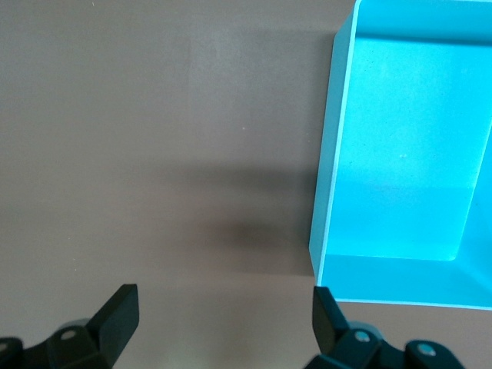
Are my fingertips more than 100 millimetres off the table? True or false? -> True
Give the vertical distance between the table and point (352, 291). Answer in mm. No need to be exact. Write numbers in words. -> Eighty-seven millimetres
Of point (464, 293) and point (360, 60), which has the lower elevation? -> Point (360, 60)
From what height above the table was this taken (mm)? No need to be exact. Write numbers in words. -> Four hundred millimetres
